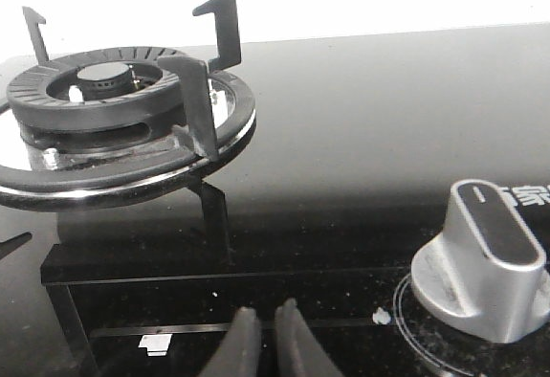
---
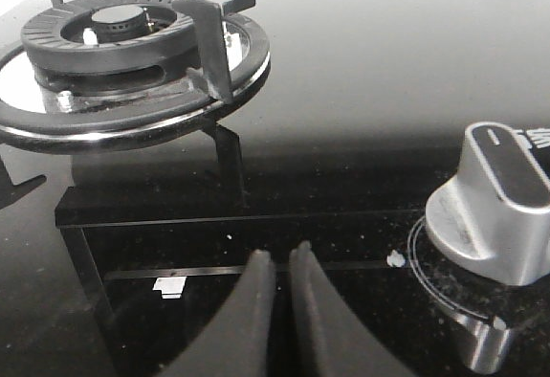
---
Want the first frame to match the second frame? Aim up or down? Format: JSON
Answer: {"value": "down"}
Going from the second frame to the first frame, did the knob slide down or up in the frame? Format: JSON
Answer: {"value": "down"}
